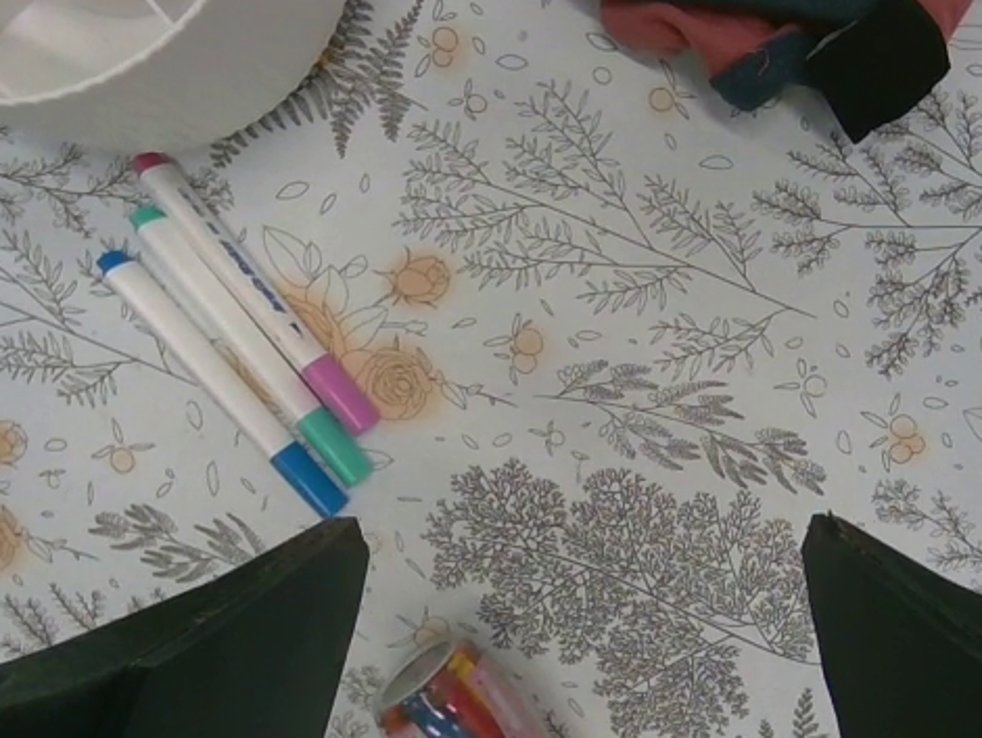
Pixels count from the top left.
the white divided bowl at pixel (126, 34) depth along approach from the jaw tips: 0.19m
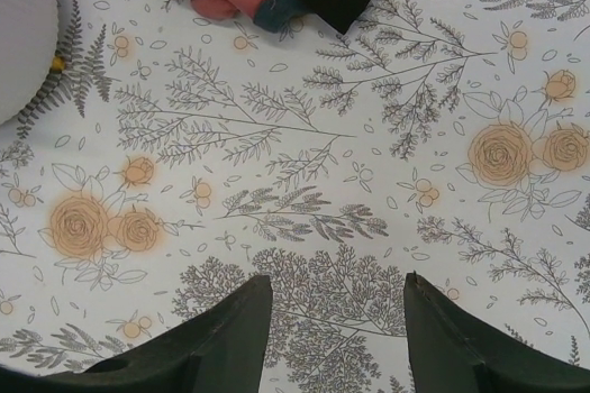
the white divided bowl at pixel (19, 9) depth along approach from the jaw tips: 0.16m
